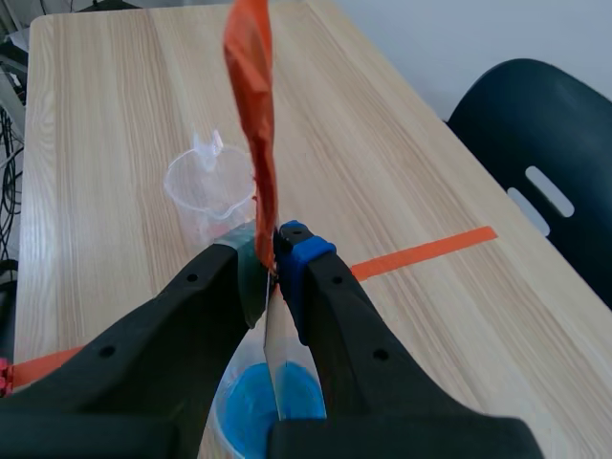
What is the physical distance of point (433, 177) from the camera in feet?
1.740

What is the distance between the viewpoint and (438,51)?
95.0cm

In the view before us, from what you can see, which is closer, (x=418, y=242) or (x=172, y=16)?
(x=418, y=242)

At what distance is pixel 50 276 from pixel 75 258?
29 millimetres

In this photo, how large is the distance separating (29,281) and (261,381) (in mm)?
267

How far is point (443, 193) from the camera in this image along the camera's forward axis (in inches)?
20.22

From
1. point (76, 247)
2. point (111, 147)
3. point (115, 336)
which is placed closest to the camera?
point (115, 336)

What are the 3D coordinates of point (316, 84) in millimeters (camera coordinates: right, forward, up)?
(7, 638, 244)

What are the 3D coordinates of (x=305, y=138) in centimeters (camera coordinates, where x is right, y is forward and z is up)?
(-1.0, 55.5, 13.2)

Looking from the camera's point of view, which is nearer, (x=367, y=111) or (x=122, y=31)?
(x=367, y=111)

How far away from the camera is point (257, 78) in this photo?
0.071 metres

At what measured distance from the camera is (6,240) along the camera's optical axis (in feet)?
3.566

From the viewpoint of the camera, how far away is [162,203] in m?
0.456

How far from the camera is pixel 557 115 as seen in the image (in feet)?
1.968

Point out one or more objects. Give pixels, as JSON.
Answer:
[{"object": "plate", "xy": [282, 363]}]

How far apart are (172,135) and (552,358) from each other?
54.3cm

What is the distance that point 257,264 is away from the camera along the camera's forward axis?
11.5 centimetres

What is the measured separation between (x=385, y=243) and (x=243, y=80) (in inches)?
15.76
